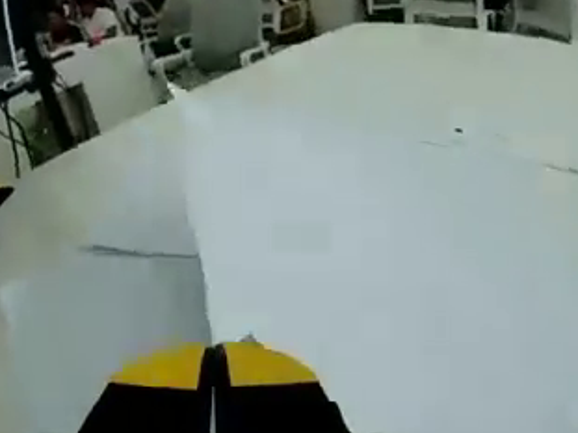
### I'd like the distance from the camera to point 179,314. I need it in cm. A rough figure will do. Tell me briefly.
In camera coordinates, point 179,314 has a depth of 27 cm.

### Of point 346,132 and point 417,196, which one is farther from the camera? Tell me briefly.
Of point 417,196 and point 346,132, the one with the larger depth is point 346,132.

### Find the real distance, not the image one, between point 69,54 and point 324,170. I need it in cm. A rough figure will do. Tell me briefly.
The distance from point 69,54 to point 324,170 is 200 cm.

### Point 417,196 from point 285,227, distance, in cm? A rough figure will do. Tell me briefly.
From point 417,196 to point 285,227 it is 12 cm.

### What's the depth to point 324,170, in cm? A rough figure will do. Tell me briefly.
The depth of point 324,170 is 40 cm.

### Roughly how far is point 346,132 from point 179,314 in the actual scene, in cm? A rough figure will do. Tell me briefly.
The distance of point 346,132 from point 179,314 is about 30 cm.

